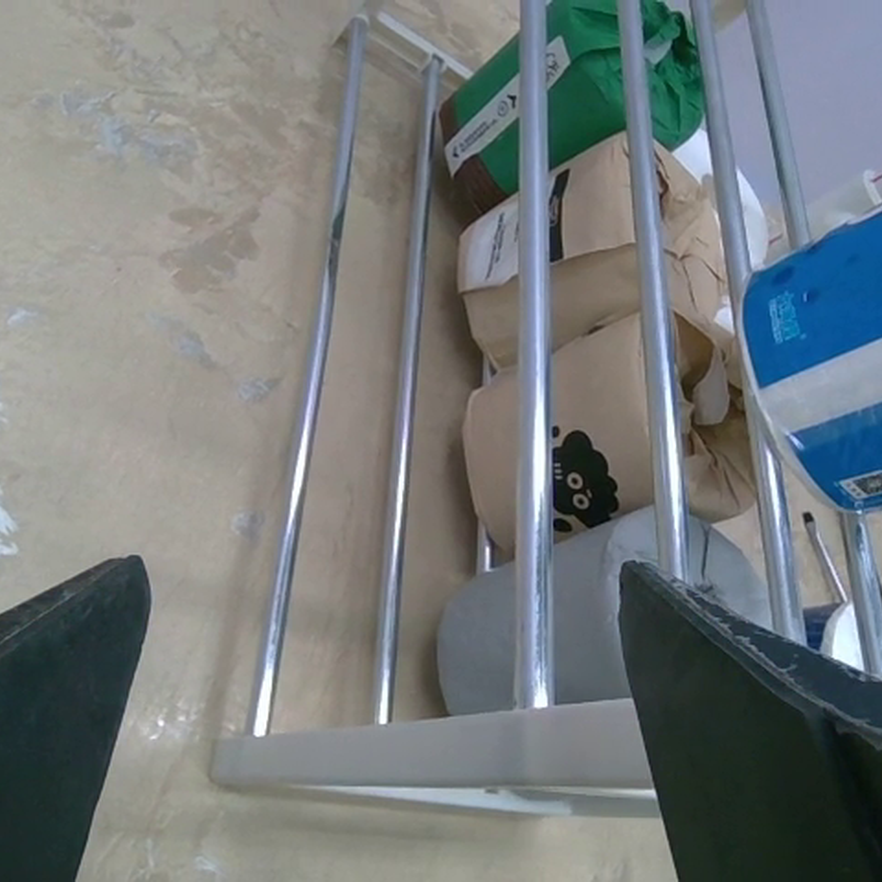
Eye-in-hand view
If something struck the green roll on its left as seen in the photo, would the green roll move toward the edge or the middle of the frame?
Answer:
The edge.
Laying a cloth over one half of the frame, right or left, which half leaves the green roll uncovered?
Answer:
Left.
